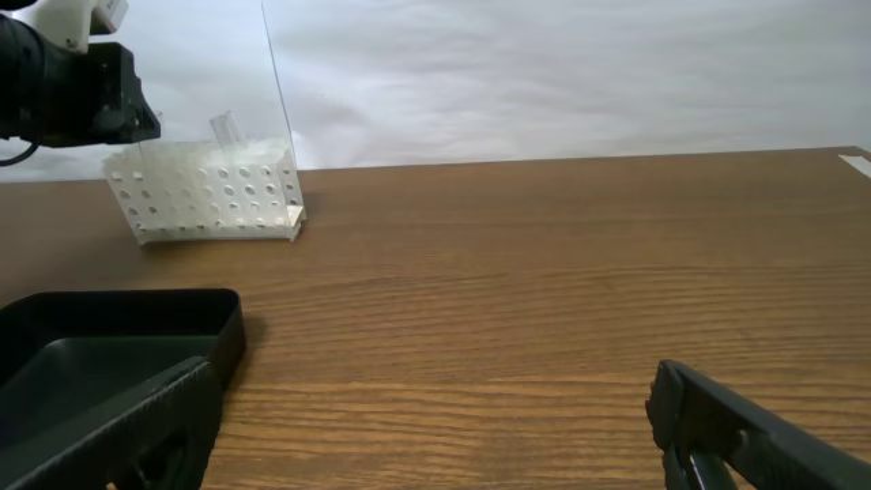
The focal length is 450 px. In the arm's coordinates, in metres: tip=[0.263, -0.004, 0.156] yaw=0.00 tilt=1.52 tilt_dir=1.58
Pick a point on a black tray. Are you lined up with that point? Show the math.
Black tray: pixel (106, 351)
Going straight down, the gripper lands: below the picture
Gap right in the picture ≈ -0.271 m
Gap up in the picture ≈ 0.181 m
Picture right, in the arm's axes = (cos(yaw), sin(yaw)) = (cos(0.00), sin(0.00)) = (1.000, 0.000)
Picture up, in the arm's axes = (-sin(yaw), cos(yaw)) = (0.000, 1.000)
Move = gap right × picture right + gap up × picture up = -0.271 × (1.000, 0.000) + 0.181 × (0.000, 1.000) = (-0.271, 0.181) m
Target = tip + move = (0.263, -0.004) + (-0.271, 0.181) = (-0.008, 0.177) m
Distance to move = √((-0.271)² + 0.181²) = 0.326 m
Lined up (within 0.02 m)? 0.326 ≥ 0.02, so no
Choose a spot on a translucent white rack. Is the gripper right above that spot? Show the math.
Translucent white rack: pixel (200, 191)
Going straight down, the gripper lands: below the picture
Gap right in the picture ≈ -0.251 m
Gap up in the picture ≈ 0.344 m
Picture right, in the arm's axes = (cos(yaw), sin(yaw)) = (cos(0.00), sin(0.00)) = (1.000, 0.000)
Picture up, in the arm's axes = (-sin(yaw), cos(yaw)) = (0.000, 1.000)
Move = gap right × picture right + gap up × picture up = -0.251 × (1.000, 0.000) + 0.344 × (0.000, 1.000) = (-0.251, 0.344) m
Target = tip + move = (0.263, -0.004) + (-0.251, 0.344) = (0.012, 0.340) m
Distance to move = √((-0.251)² + 0.344²) = 0.426 m
Lined up (within 0.02 m)? 0.426 ≥ 0.02, so no
